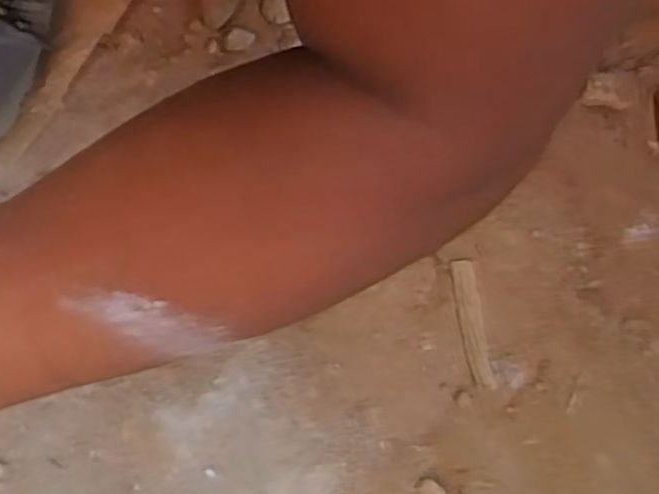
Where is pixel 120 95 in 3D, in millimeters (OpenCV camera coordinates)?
(-112, -81, 396)

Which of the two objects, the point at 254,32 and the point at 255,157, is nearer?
the point at 255,157

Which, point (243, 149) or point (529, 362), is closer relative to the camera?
point (243, 149)

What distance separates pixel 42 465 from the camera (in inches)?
14.00

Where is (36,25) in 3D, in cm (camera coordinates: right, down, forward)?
(-14.7, -11.1, 36.7)

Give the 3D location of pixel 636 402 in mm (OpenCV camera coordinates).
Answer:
(156, 80, 400)

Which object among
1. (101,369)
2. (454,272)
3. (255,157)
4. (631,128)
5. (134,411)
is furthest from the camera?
(631,128)

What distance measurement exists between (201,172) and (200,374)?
0.638 feet

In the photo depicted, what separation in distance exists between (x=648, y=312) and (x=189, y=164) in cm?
30.2

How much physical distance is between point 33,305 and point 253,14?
0.849ft

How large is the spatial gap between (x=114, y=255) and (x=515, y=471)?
0.262 meters

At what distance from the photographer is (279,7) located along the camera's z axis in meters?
0.402

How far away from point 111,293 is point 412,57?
0.095 metres

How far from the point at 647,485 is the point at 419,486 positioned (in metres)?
0.120

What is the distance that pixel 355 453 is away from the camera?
0.363 m

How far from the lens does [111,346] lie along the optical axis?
0.197 m

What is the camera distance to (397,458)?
1.201 feet

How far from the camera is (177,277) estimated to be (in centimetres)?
19.1

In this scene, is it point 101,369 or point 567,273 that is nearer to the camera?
point 101,369

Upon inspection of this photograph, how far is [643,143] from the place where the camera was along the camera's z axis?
0.433m

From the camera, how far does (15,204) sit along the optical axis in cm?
20.1

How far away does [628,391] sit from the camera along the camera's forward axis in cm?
40.0

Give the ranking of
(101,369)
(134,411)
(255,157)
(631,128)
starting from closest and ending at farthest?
(255,157), (101,369), (134,411), (631,128)
